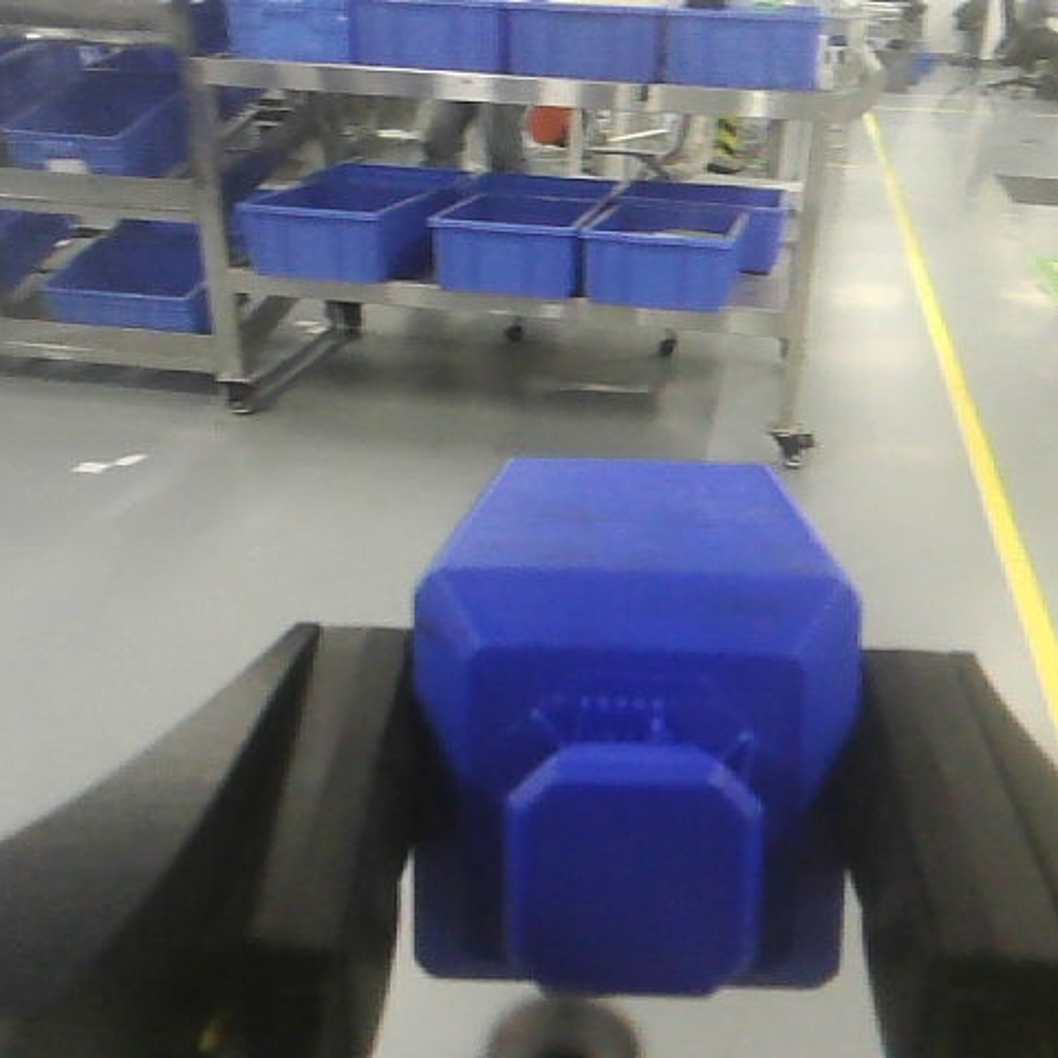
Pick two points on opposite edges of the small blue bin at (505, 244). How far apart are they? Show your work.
Real size ~ 32.7 cm
Edge pixels: (434, 241), (579, 249)
Apparent size = sqrt((579 - 434)**2 + (249 - 241)**2) = 145 px
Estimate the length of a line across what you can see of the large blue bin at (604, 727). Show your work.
Real size ~ 3.8 cm
Edge pixels: (430, 727), (849, 727)
Apparent size = 849 - 430 = 419 px
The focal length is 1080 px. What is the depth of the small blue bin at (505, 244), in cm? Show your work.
Distance = focal length * real size / apparent size = 1080 * 32.7 / 145 = 243.6 cm
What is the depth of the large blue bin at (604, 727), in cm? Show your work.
Distance = focal length * real size / apparent size = 1080 * 3.8 / 419 = 9.8 cm
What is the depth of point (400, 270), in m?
2.530
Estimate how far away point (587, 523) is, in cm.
11.5
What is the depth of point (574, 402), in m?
2.889
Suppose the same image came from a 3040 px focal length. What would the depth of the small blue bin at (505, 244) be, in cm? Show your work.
Distance = focal length * real size / apparent size = 3040 * 32.7 / 145 = 685.6 cm
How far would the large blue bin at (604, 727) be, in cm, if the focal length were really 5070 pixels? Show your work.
Distance = focal length * real size / apparent size = 5070 * 3.8 / 419 = 46.0 cm
